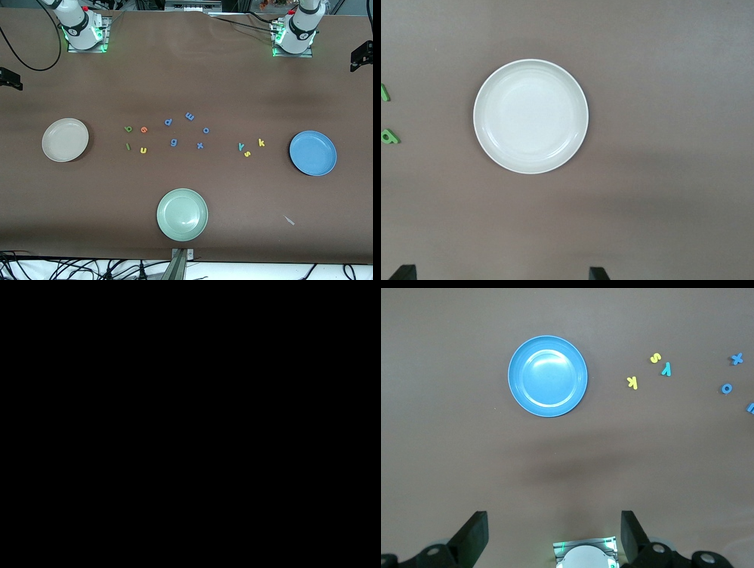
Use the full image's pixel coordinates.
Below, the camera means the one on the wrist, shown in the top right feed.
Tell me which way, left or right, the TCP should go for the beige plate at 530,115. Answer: right
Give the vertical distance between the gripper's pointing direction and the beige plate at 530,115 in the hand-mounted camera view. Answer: 0.11 metres up
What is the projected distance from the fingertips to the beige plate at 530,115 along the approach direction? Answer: 0.37 metres
